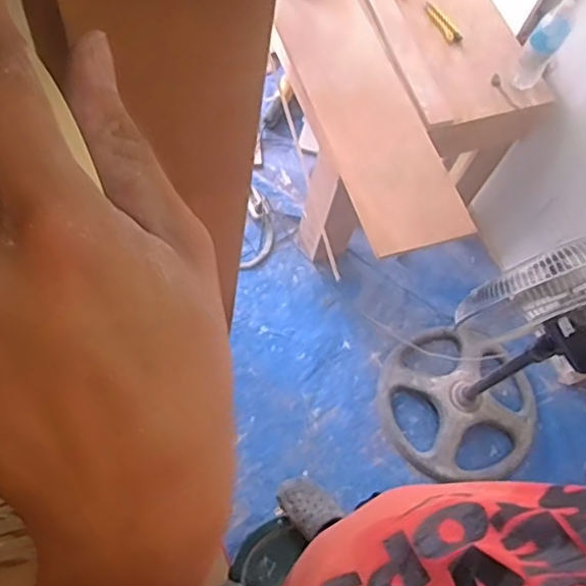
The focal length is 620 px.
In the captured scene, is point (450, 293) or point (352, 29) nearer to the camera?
point (352, 29)

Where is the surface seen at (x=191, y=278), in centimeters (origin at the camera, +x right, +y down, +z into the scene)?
(-2.7, -0.4, 16.5)

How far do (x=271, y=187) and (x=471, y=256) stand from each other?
0.749 metres

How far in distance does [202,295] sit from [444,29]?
70.07 inches

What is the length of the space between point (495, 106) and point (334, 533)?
1443mm

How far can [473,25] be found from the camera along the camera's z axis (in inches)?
69.25

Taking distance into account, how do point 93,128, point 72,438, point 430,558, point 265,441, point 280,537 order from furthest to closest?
point 265,441
point 280,537
point 430,558
point 93,128
point 72,438

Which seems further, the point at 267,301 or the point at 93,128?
the point at 267,301

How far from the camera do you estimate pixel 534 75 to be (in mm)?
1710

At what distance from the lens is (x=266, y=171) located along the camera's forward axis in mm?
2204

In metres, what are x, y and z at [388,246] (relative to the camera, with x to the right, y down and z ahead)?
(0.217, -0.107, 1.470)

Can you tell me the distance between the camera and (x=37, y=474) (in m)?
0.151

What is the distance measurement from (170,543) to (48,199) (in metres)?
0.100

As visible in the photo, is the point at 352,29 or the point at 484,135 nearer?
the point at 352,29

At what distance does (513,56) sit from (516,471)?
118.3 centimetres

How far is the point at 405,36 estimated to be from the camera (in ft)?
5.603

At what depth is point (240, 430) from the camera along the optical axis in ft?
5.864

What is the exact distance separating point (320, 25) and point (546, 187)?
32.14 inches

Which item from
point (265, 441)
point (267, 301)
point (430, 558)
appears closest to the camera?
point (430, 558)

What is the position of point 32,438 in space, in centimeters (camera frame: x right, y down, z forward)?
(-6.4, 3.6, 14.7)

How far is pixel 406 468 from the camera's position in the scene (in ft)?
6.073

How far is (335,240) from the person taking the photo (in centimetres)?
219.2

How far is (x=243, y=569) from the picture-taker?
4.643 feet
